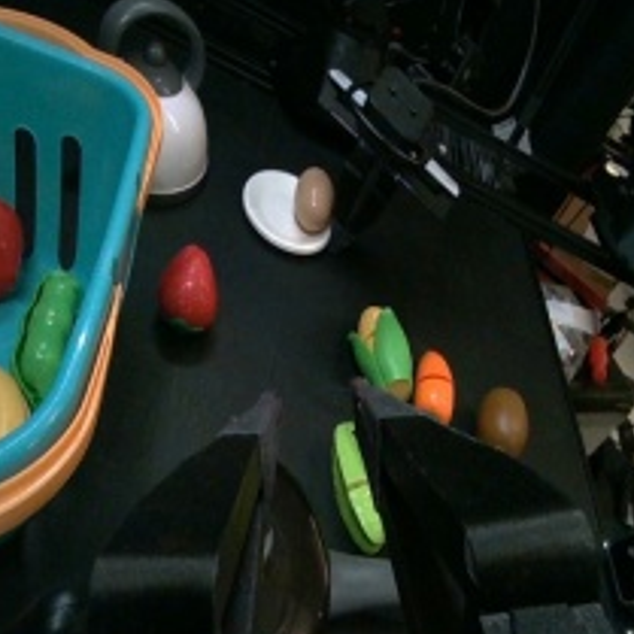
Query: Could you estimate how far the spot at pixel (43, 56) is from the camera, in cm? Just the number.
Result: 31.1
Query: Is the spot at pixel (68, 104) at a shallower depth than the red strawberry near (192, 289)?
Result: Yes.
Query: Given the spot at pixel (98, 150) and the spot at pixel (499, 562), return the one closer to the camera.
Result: spot at pixel (499, 562)
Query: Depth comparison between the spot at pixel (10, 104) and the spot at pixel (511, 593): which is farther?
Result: spot at pixel (10, 104)
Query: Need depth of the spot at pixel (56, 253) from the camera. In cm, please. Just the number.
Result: 36.8
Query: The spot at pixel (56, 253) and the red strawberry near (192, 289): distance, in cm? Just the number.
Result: 10.7
